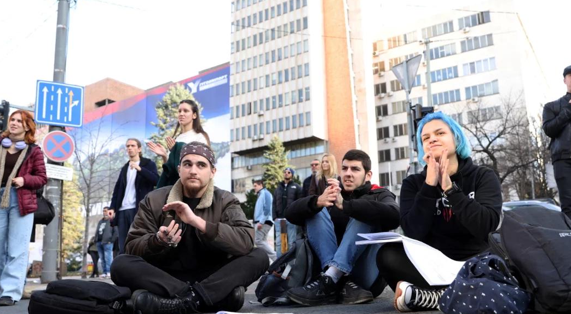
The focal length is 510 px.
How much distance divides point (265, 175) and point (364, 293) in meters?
53.7

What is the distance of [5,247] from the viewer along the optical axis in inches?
220

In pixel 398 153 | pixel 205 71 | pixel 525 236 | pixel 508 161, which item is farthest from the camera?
pixel 205 71

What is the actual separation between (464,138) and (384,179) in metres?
63.0

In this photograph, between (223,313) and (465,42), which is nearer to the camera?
(223,313)

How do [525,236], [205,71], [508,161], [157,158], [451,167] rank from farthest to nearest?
[205,71] → [157,158] → [508,161] → [451,167] → [525,236]

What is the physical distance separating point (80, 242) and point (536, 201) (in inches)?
1988

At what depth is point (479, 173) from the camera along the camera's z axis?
335 centimetres

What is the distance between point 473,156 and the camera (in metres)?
36.5

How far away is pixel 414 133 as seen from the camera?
35.7ft

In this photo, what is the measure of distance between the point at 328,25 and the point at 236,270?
2582 inches

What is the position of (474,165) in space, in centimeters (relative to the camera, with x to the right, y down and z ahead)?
(129, 6, 349)

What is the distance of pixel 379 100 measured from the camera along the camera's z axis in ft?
220

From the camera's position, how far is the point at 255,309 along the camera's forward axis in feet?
13.0

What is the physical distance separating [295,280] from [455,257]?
4.83 feet

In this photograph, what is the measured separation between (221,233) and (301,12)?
65263 mm

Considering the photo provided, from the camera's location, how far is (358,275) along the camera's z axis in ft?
14.0

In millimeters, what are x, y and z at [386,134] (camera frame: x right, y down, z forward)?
(12992, -2929, 65872)

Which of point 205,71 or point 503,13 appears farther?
point 205,71

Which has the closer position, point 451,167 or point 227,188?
point 451,167

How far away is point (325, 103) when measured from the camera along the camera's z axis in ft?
215

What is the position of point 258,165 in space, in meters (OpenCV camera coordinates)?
(-3.56, 1.11, 67.03)

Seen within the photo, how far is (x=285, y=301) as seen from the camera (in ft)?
13.3
